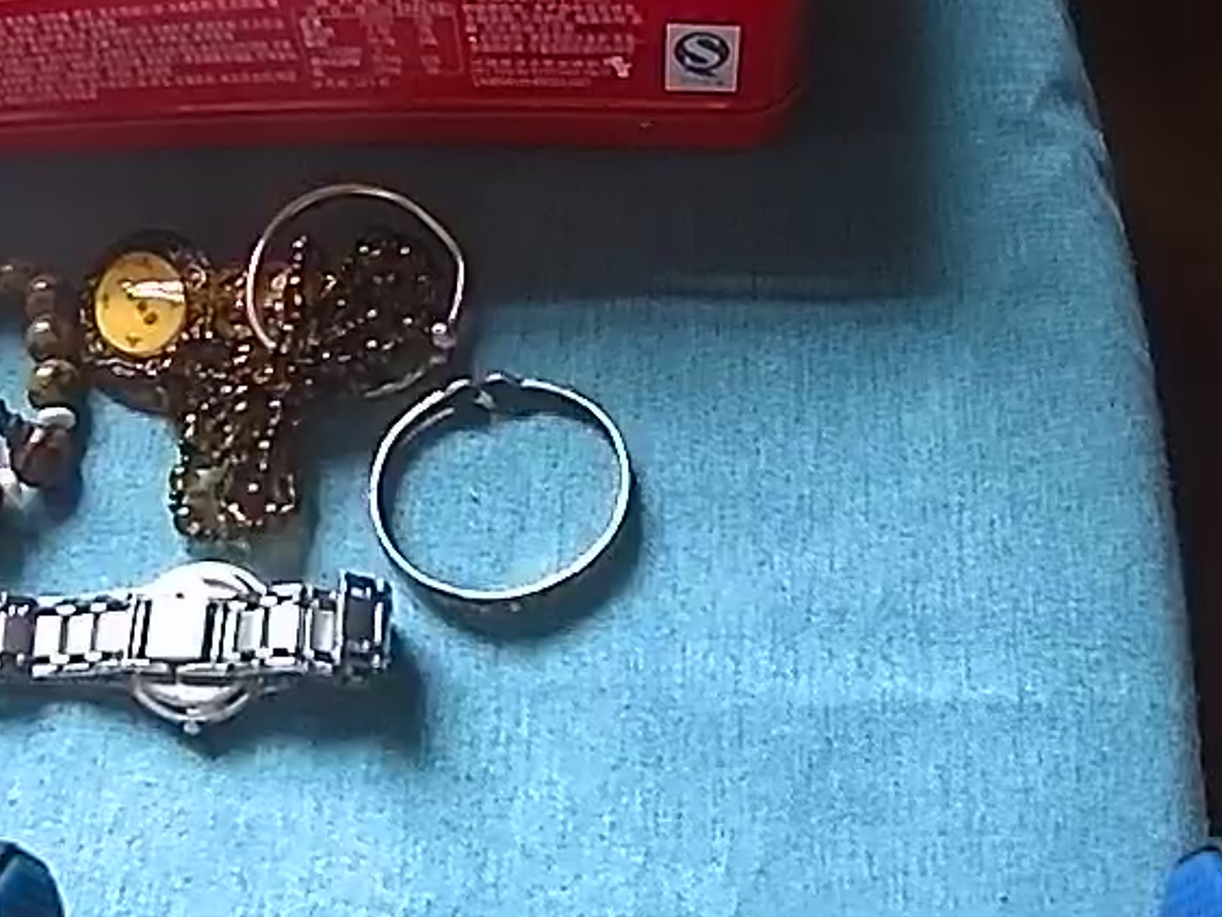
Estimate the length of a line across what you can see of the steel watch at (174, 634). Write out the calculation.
Real span ≈ 2.9 cm
Opposite edges: (174, 569), (174, 727)
Span in pixels = 727 - 569 = 158 px
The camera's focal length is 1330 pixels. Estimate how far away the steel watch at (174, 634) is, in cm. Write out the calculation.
Distance = focal length × real span / span in pixels = 1330 × 2.9 / 158 = 24.4 cm
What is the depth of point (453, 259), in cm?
27.2
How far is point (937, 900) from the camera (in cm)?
21.5
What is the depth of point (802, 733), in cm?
22.9
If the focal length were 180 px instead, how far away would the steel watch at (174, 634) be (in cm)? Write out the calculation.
Distance = focal length × real span / span in pixels = 180 × 2.9 / 158 = 3.3 cm
